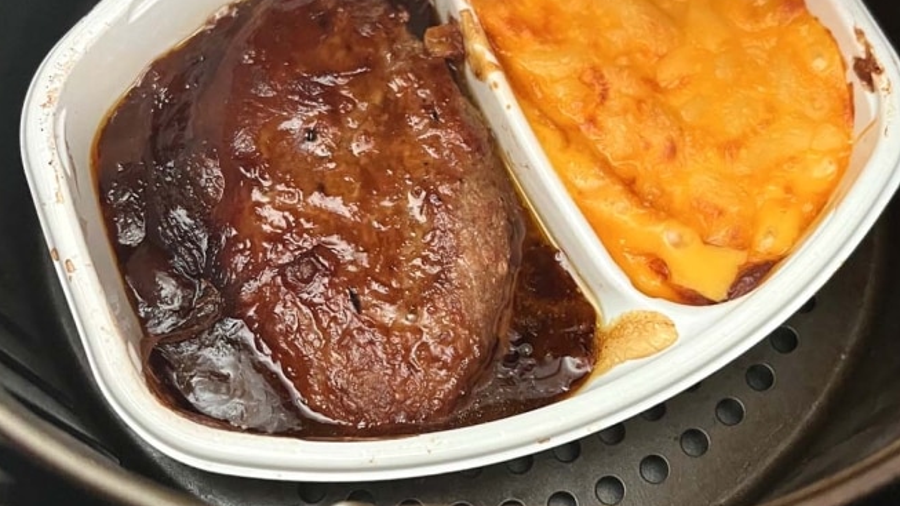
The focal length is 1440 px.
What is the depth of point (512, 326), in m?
0.304
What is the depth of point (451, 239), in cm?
29.2
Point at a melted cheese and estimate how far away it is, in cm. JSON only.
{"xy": [658, 62], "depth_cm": 30.4}
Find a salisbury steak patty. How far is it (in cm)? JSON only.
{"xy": [316, 211], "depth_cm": 29.1}
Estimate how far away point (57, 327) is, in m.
0.296
